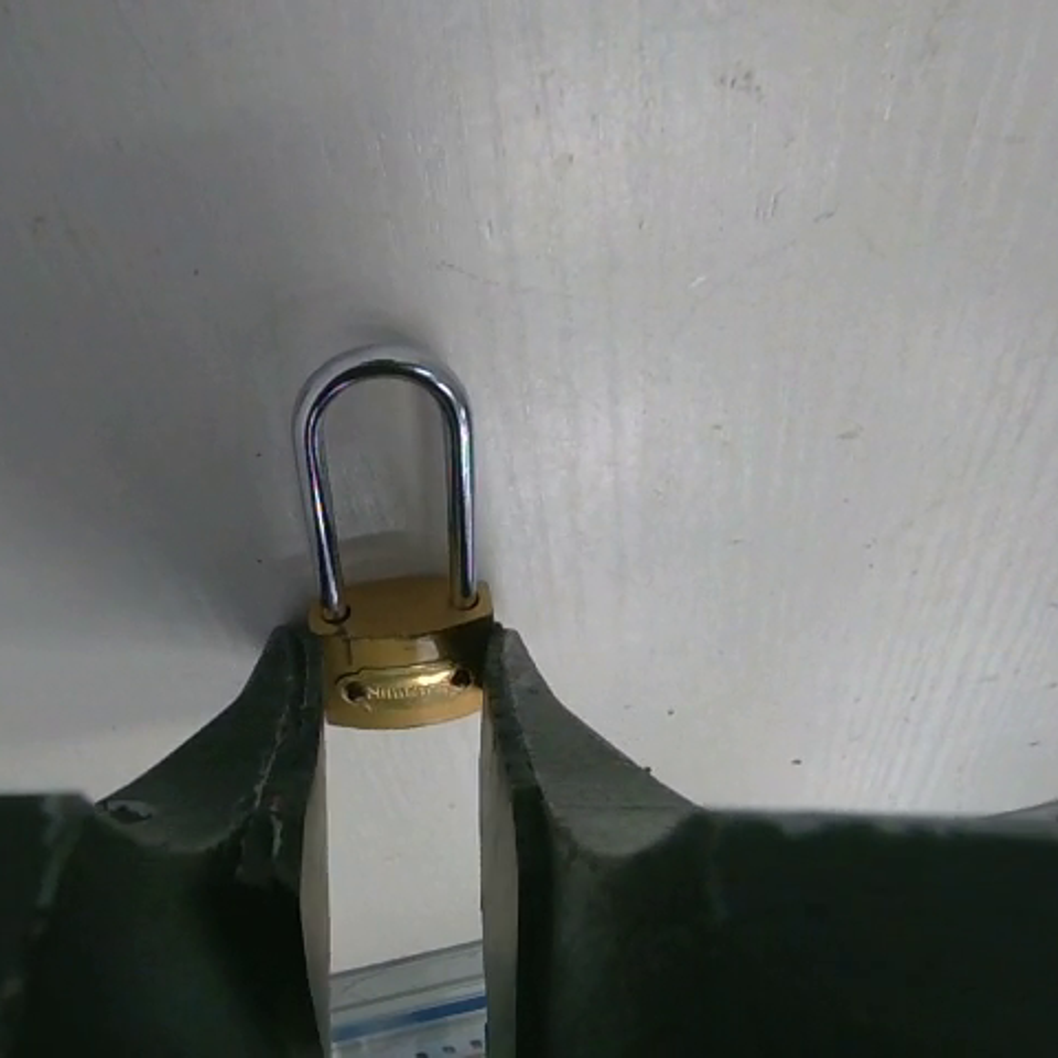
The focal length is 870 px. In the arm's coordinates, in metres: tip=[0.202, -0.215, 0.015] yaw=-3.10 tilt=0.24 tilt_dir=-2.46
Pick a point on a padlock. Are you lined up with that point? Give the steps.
Padlock: pixel (404, 638)
Spot straight below the gripper: (413, 642)
Offset right in the picture ≈ -0.003 m
Offset up in the picture ≈ 0.011 m
Picture right, in the arm's axes = (cos(yaw), sin(yaw)) = (cos(-3.10), sin(-3.10)) = (-0.999, -0.042)
Picture up, in the arm's axes = (-sin(yaw), cos(yaw)) = (0.042, -0.999)
Move = offset right × picture right + offset up × picture up = -0.003 × (-0.999, -0.042) + 0.011 × (0.042, -0.999) = (0.003, -0.011) m
Goal = tip + move = (0.202, -0.215) + (0.003, -0.011) = (0.205, -0.226) m
Distance to move = √(0.003² + (-0.011)²) = 0.011 m
Lined up (within 0.02 m)? 0.011 < 0.02, so yes
